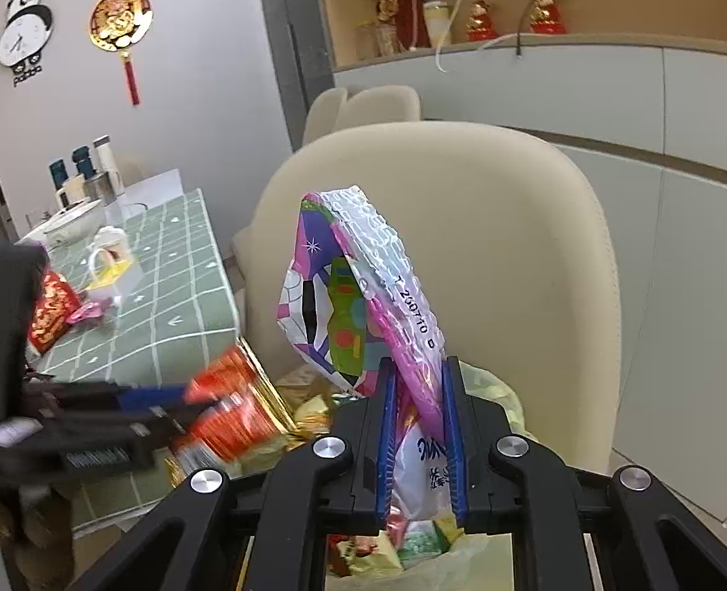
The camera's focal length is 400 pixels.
Work out which of the point at x=306, y=102 and the point at x=368, y=445 is closer to the camera. Use a full sentence.
=> In this photo, of the point at x=306, y=102 and the point at x=368, y=445, the one closer to the camera is the point at x=368, y=445.
What's the spatial distance between the point at x=245, y=119 and the point at x=232, y=316? Measure in cm. Use a full sentence.
=> The distance separating the point at x=245, y=119 and the point at x=232, y=316 is roughly 207.4 cm.
Distance of the point at x=351, y=291 from the lens? Measure in cm. Use a full sentence.
=> The point at x=351, y=291 has a depth from the camera of 13.1 cm.
camera to the point at x=340, y=360 distance pls
Measure in cm. Use a full sentence.
=> Looking through the camera, the point at x=340, y=360 is about 13.4 cm away.
